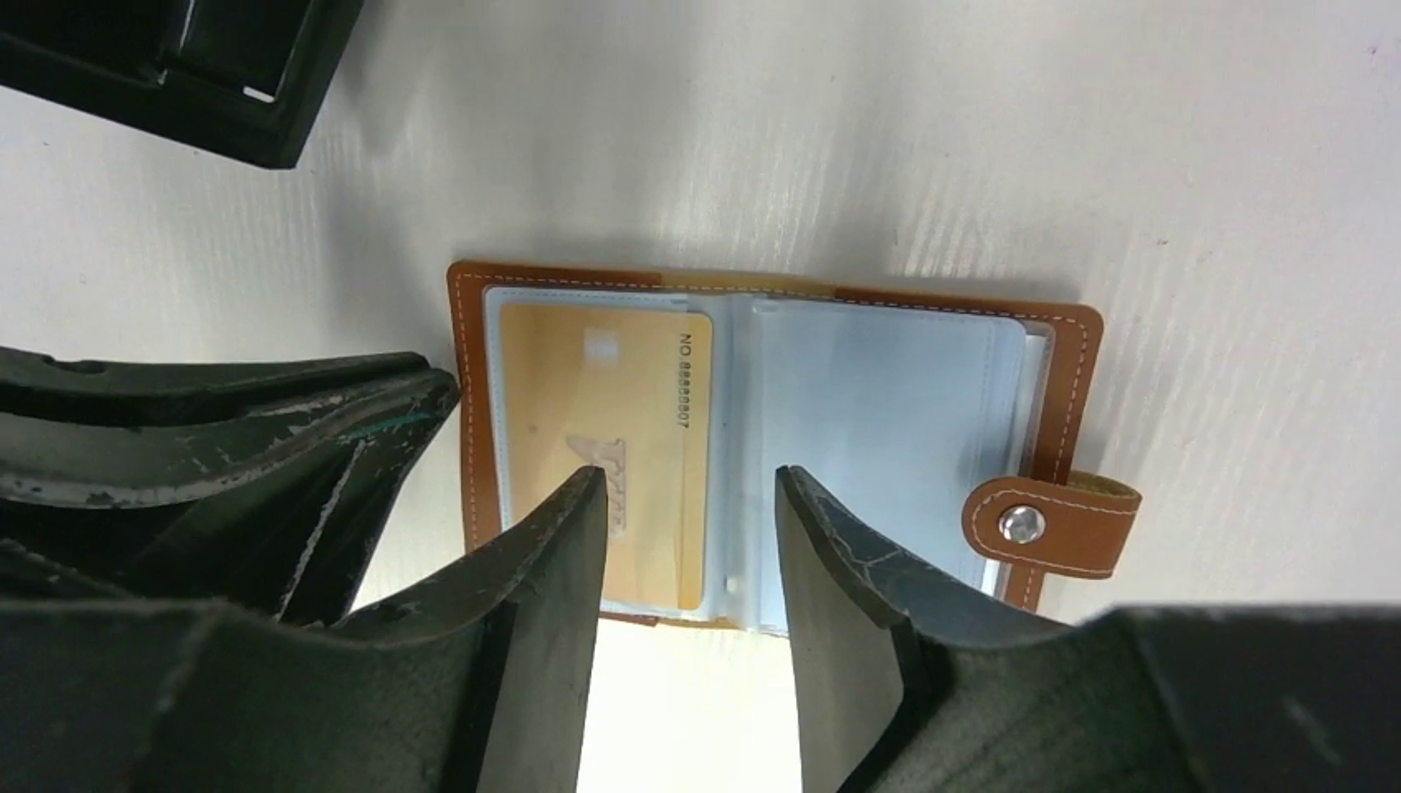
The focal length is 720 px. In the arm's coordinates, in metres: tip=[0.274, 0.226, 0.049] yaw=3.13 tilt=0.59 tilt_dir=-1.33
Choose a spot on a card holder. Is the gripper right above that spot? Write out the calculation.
Card holder: pixel (688, 379)
Spot straight below the gripper: (712, 425)
Error right in the image ~ -0.006 m
Error up in the image ~ 0.012 m
Image right, in the arm's axes = (cos(yaw), sin(yaw)) = (cos(3.13), sin(3.13)) = (-1.000, 0.012)
Image up, in the arm's axes = (-sin(yaw), cos(yaw)) = (-0.012, -1.000)
Move = error right * image right + error up * image up = -0.006 * (-1.000, 0.012) + 0.012 * (-0.012, -1.000) = (0.006, -0.012) m
Target = tip + move = (0.274, 0.226) + (0.006, -0.012) = (0.280, 0.214) m
Length of the move = sqrt(0.006**2 + (-0.012)**2) = 0.013 m
Lined up (within 0.02 m)? 0.013 < 0.02, so yes
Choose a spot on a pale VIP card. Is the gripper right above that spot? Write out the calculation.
Pale VIP card: pixel (605, 367)
Spot straight below the gripper: (712, 425)
Error right in the image ~ -0.027 m
Error up in the image ~ 0.014 m
Image right, in the arm's axes = (cos(yaw), sin(yaw)) = (cos(3.13), sin(3.13)) = (-1.000, 0.012)
Image up, in the arm's axes = (-sin(yaw), cos(yaw)) = (-0.012, -1.000)
Move = error right * image right + error up * image up = -0.027 * (-1.000, 0.012) + 0.014 * (-0.012, -1.000) = (0.027, -0.014) m
Target = tip + move = (0.274, 0.226) + (0.027, -0.014) = (0.301, 0.212) m
Length of the move = sqrt(0.027**2 + (-0.014)**2) = 0.030 m
Lined up (within 0.02 m)? 0.030 >= 0.02, so no
